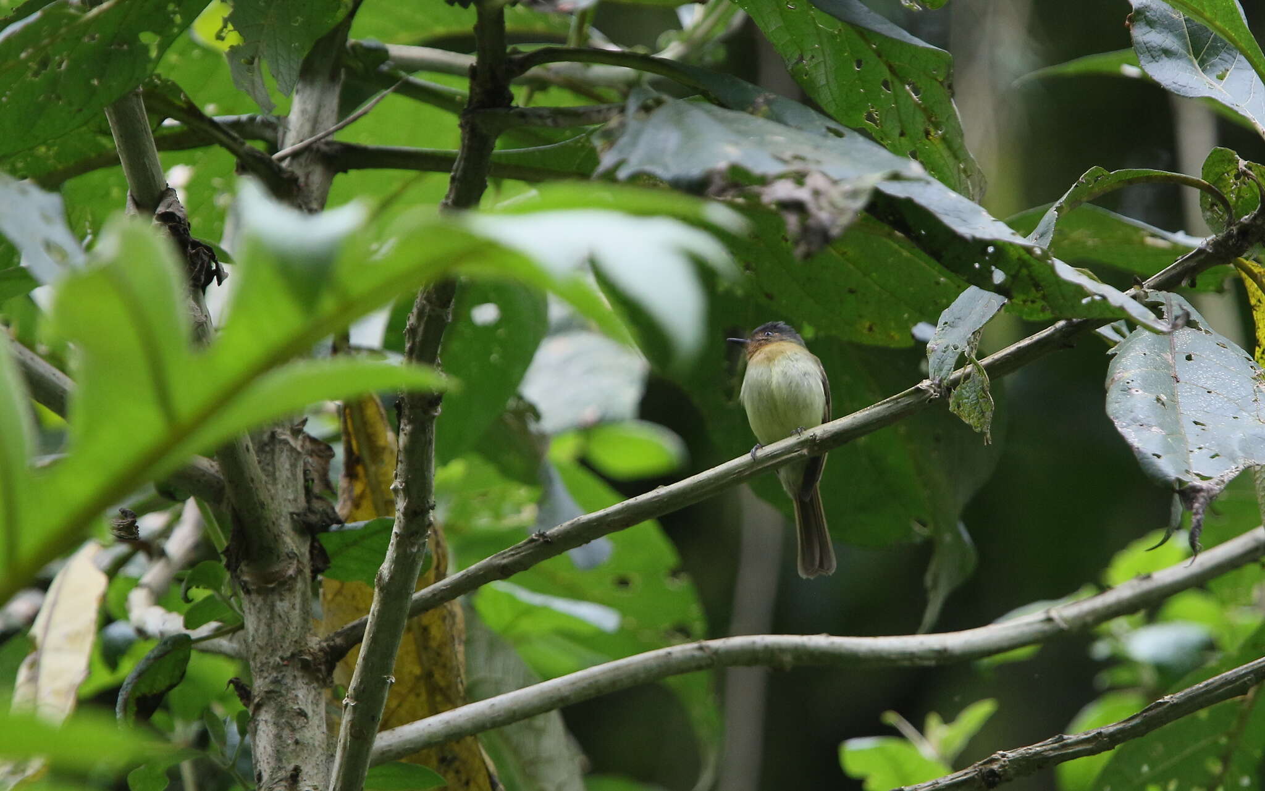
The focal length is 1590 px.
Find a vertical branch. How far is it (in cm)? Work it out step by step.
Pixel: (253, 524)
Opposite edges: (137, 94), (319, 787)
Size in pixels = sqrt((319 - 137)**2 + (787 - 94)**2) = 717 px
True size ~ 34.7 cm
Depth = focal length * true size / size in pixels = 1590 * 34.7 / 717 = 76.9 cm
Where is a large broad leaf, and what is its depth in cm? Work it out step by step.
Pixel: (892, 205)
Opposite edges: (634, 114), (1157, 326)
Size in pixels = sqrt((1157 - 634)**2 + (326 - 114)**2) = 564 px
True size ~ 22.9 cm
Depth = focal length * true size / size in pixels = 1590 * 22.9 / 564 = 64.6 cm
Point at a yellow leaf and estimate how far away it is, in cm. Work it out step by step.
Pixel: (428, 630)
Opposite edges: (348, 402), (454, 786)
Size in pixels = sqrt((454 - 348)**2 + (786 - 402)**2) = 398 px
True size ~ 23.1 cm
Depth = focal length * true size / size in pixels = 1590 * 23.1 / 398 = 92.3 cm
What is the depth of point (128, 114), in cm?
75.5
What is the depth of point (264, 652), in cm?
77.6
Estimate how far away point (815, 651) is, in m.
0.842
